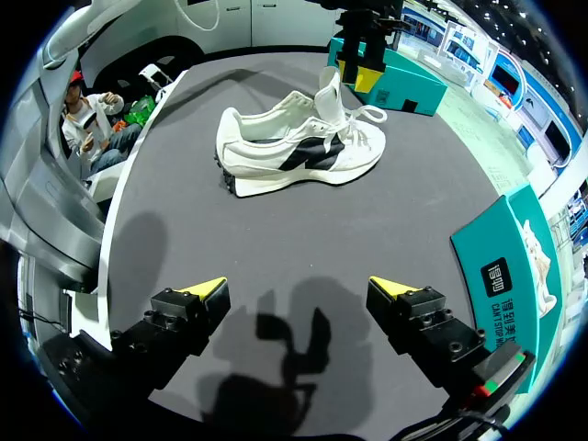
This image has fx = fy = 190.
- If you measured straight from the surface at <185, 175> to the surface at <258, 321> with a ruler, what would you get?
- I'd say 27.4 cm.
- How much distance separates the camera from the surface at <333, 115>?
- The surface at <333, 115> sits about 22.6 cm away.
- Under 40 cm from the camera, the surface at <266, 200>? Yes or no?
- yes
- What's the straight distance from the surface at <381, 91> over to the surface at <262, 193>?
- Somewhere around 42.8 cm.
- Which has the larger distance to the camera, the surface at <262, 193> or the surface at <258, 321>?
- That's the surface at <262, 193>.
